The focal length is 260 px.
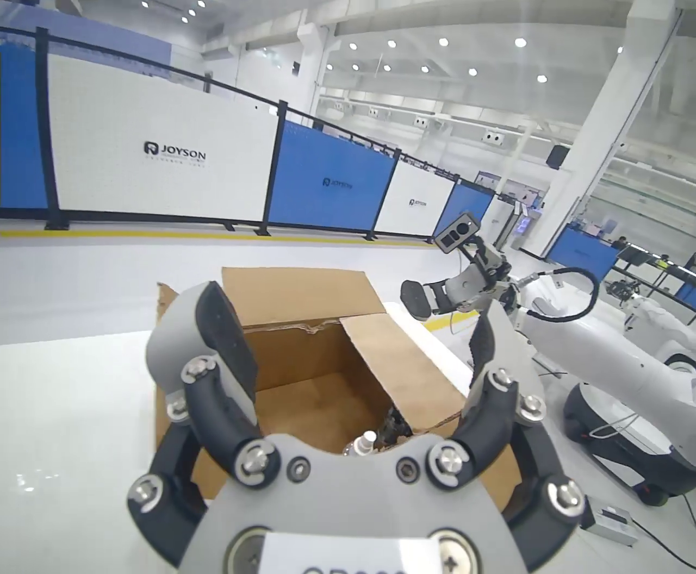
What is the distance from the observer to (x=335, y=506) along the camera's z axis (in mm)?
52

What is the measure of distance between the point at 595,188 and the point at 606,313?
689.3cm

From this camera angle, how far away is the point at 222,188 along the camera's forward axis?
85.85 inches

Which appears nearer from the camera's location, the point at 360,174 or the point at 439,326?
the point at 439,326

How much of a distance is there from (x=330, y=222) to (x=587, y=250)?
626.8cm

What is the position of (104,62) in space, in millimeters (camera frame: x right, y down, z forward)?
(-1549, -1384, 1419)

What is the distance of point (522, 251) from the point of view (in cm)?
665.3

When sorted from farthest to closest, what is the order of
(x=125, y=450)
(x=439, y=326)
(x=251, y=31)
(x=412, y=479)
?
1. (x=251, y=31)
2. (x=439, y=326)
3. (x=125, y=450)
4. (x=412, y=479)

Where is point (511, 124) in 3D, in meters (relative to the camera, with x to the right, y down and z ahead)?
(4.089, -4.266, 6.557)

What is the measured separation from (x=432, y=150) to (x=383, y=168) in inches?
213.42

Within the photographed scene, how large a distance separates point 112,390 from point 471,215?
62.3 centimetres

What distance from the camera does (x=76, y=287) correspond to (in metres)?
1.316

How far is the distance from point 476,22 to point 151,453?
9130mm

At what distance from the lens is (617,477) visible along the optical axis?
1.230m

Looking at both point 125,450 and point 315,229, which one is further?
point 315,229

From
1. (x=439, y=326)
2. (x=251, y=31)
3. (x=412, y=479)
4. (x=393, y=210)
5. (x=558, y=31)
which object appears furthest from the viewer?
(x=251, y=31)

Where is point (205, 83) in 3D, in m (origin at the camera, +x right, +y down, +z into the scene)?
(-1.066, -1.441, 1.752)

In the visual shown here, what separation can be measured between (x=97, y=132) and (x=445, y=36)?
27.397 ft

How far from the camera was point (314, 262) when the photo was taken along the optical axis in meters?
2.482

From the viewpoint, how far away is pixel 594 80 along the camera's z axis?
5387mm

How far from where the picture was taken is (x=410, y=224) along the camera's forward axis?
12.858 feet

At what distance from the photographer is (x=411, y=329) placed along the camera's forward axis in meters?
0.824

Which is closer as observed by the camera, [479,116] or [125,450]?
[125,450]
